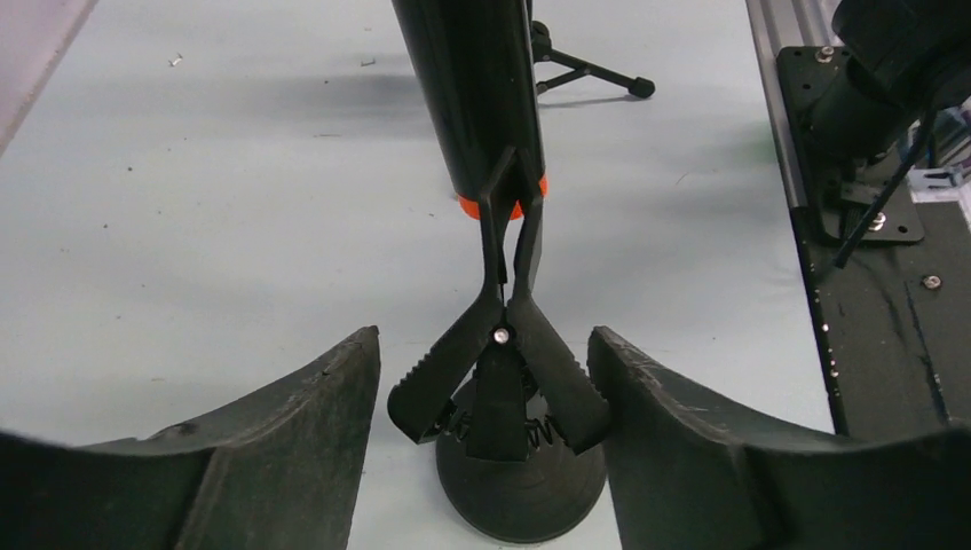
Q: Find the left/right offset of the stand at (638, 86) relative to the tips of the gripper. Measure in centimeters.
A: 13.3 cm to the right
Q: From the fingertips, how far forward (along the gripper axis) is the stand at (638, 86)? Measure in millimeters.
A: 321 mm
